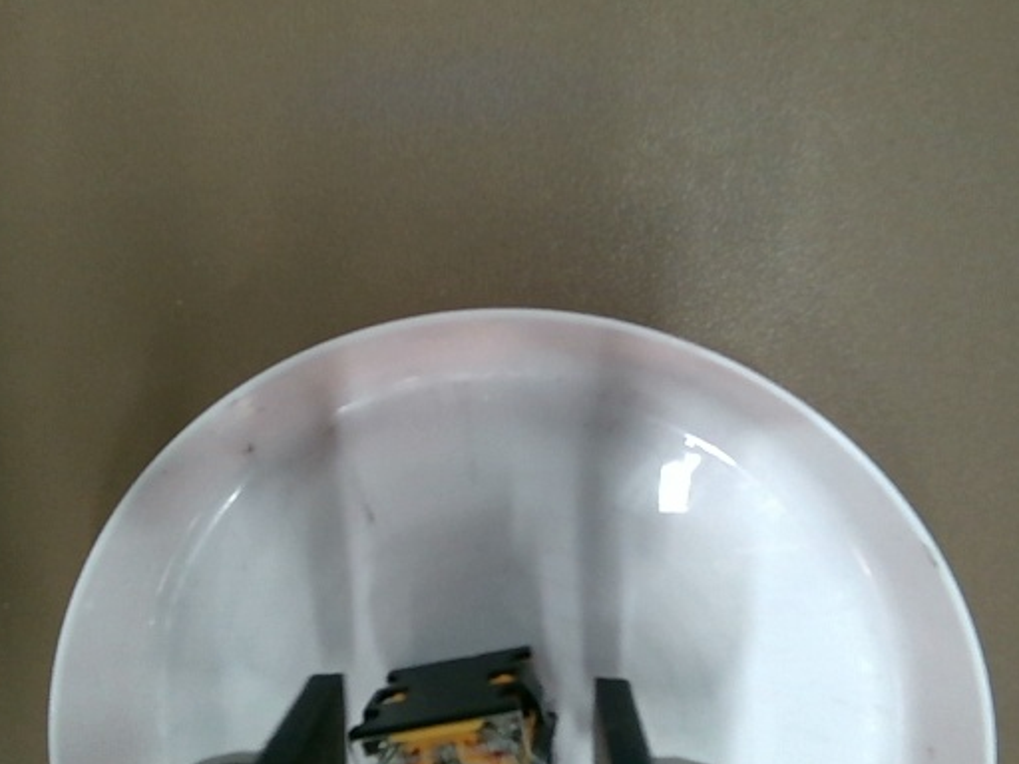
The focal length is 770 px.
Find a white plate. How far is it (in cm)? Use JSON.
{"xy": [584, 488], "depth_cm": 15.6}
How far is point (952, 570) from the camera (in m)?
0.160
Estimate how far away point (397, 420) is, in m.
0.153
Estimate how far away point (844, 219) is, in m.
0.150
